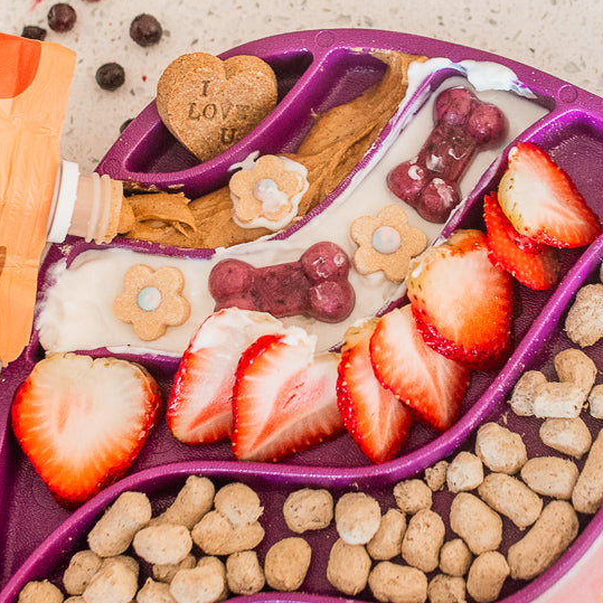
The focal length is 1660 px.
1. Please work out how wide the sliced strawberry at (83,421) is. (Unit: m)
0.037m
2. The heart-shaped dog biscuit at (214,99) — depth, in m?
0.469m
3. From where this photo was taken, how far away is the sliced strawberry at (83,421), in m?
0.455m
4. The heart-shaped dog biscuit at (214,99): how wide, in m?
0.034m
5. How far apart are the sliced strawberry at (83,421) and the heart-shaped dog biscuit at (214,99) in real space, point to point, in m?
0.097m
